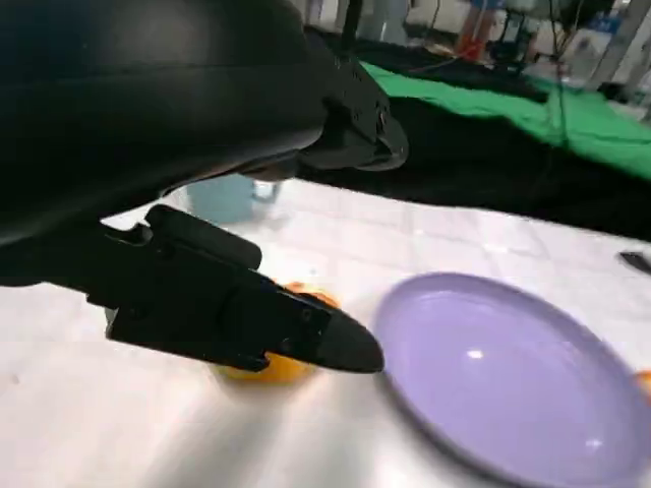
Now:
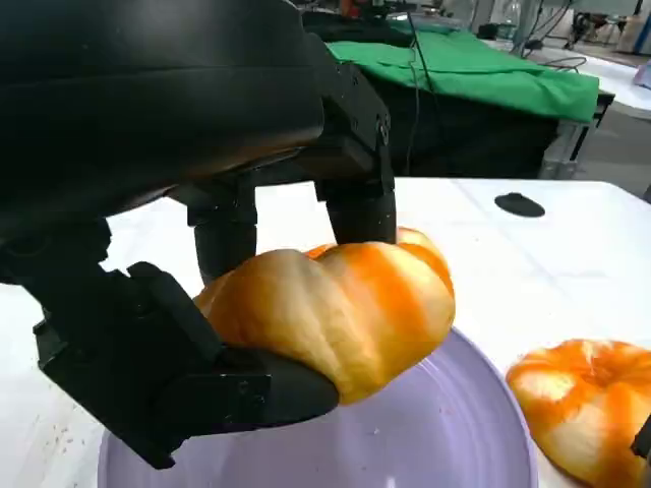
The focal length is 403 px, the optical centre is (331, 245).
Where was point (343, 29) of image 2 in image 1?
[483, 80]
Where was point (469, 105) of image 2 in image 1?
[600, 167]
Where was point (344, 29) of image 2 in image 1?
[484, 80]
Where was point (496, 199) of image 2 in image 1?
[618, 254]
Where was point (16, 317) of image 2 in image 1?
[275, 261]
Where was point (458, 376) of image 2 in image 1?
[595, 370]
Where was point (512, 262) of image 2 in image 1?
[633, 308]
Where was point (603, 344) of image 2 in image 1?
out of view
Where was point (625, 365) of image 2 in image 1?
out of view
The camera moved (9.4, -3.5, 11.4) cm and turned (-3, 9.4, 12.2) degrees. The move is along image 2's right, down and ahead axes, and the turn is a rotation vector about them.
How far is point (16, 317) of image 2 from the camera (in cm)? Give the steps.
Match in image 1: (275, 261)
Lens distortion: small
With the camera's turn undone = (275, 261) rotated by (3, -9.4, -12.2) degrees = (209, 259)
Shift in x = 209 - 16 = 193 px
Pixels from centre = 209 - 331 = -122 px
Depth = (focal length · move right - pixels from centre · move ahead) / shift = (403 · 9.4 - (-122) · 11.4) / 193 = (3788.2 - (-1390.8)) / 193 = 5179 / 193 = 26.8 cm
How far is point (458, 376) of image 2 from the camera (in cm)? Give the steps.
Match in image 1: (595, 370)
Lens distortion: small
With the camera's turn undone = (595, 370) rotated by (3, -9.4, -12.2) degrees = (523, 291)
Shift in y = 291 - 376 = -85 px
Pixels from centre = 291 - 245 = 46 px
Depth = (focal length · move down - pixels from centre · move ahead) / shift = (403 · (-3.5) - 46 · 11.4) / (-85) = (-1410.5 - 524.4) / (-85) = -1934.9 / (-85) = 22.8 cm
